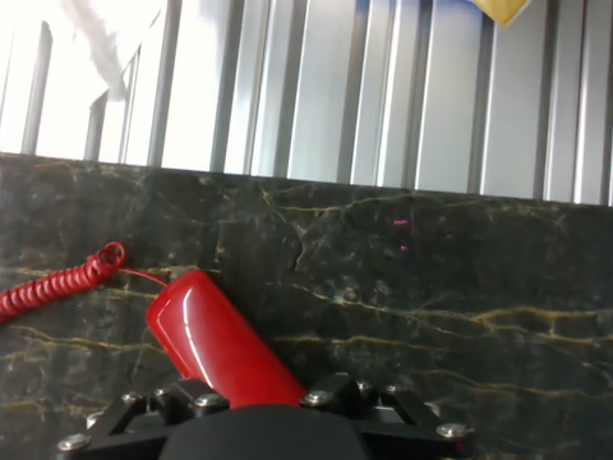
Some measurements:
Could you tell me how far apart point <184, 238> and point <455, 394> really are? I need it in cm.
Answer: 18.9 cm
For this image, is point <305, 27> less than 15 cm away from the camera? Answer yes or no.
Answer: no
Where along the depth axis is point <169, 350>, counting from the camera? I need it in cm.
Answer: 32.6 cm
